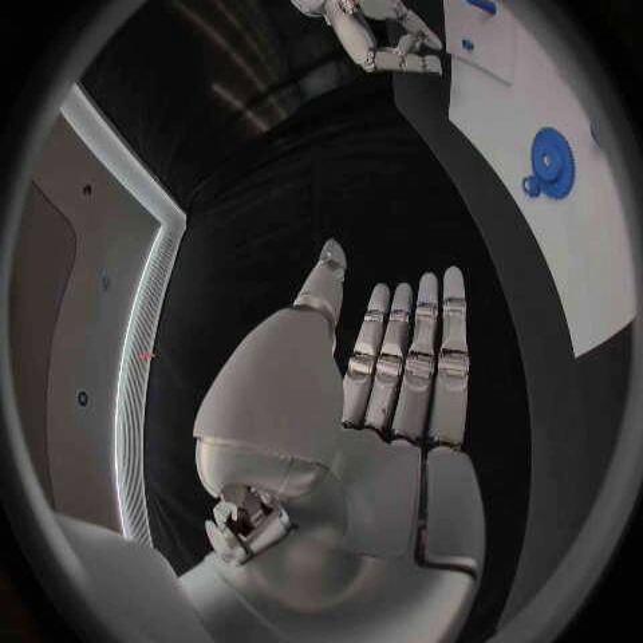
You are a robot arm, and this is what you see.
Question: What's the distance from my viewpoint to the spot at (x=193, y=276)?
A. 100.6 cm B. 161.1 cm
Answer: A

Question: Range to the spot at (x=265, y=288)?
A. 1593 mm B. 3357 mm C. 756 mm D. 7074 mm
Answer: C

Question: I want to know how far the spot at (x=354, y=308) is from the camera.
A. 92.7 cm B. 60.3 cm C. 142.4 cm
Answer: B

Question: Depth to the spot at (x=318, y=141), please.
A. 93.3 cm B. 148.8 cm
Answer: A

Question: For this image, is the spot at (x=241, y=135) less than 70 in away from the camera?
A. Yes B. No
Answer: A

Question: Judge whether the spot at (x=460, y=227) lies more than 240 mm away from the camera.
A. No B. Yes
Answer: B

